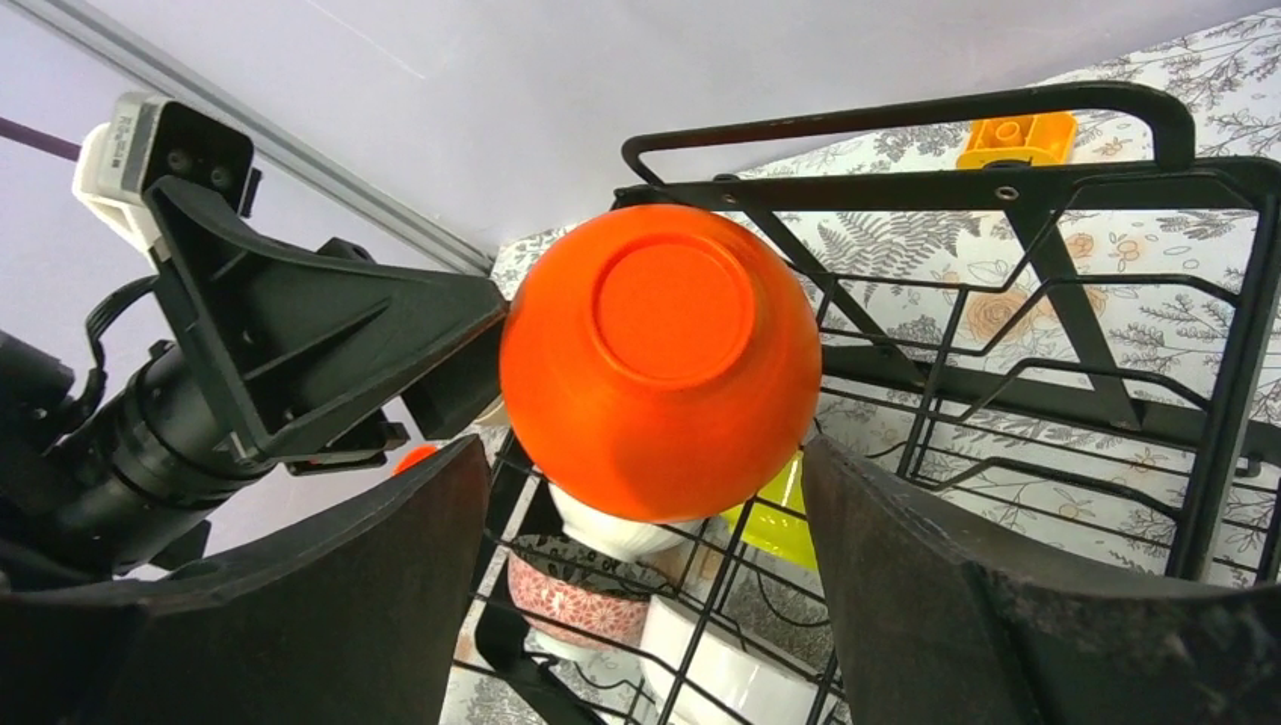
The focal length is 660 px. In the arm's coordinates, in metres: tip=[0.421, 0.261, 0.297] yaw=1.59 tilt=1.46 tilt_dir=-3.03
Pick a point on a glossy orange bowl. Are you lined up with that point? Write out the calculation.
Glossy orange bowl: at (660, 361)
Going straight down, the gripper lands at: (998, 631)
Gap right in the picture ≈ -0.006 m
Gap up in the picture ≈ 0.033 m
Picture right, in the arm's axes = (cos(yaw), sin(yaw)) = (cos(1.59), sin(1.59)) = (-0.019, 1.000)
Picture up, in the arm's axes = (-sin(yaw), cos(yaw)) = (-1.000, -0.019)
Move = gap right × picture right + gap up × picture up = -0.006 × (-0.019, 1.000) + 0.033 × (-1.000, -0.019) = (-0.033, -0.007) m
Goal = tip + move = (0.421, 0.261) + (-0.033, -0.007) = (0.388, 0.254) m
Distance to move = √((-0.033)² + (-0.007)²) = 0.034 m
Lined up (within 0.02 m)? 0.034 ≥ 0.02, so no
